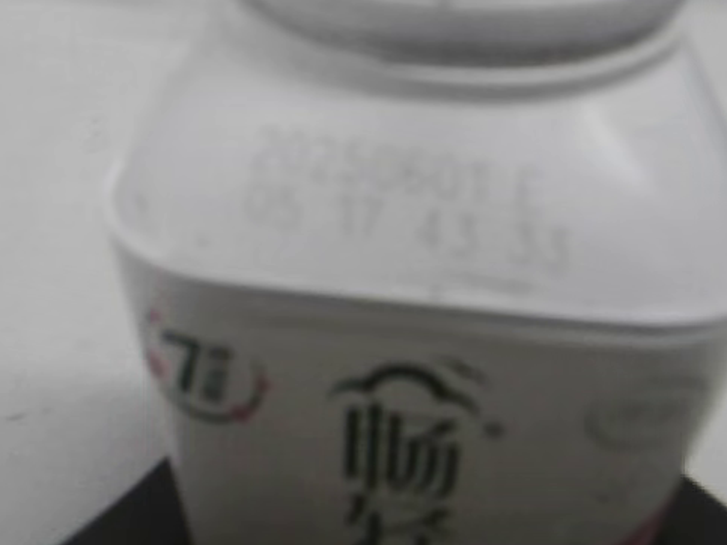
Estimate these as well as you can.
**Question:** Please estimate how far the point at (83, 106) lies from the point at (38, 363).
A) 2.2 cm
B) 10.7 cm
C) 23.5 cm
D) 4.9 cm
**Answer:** B)

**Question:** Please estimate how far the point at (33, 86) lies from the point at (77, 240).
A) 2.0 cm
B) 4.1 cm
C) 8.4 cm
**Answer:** C)

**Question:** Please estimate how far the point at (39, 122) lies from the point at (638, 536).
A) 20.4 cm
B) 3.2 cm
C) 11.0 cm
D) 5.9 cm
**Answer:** A)

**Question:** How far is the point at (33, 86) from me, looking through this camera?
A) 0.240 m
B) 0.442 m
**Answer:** A)

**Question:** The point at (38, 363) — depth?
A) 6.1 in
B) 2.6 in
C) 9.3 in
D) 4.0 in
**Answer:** A)

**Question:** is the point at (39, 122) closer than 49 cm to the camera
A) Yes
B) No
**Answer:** A)

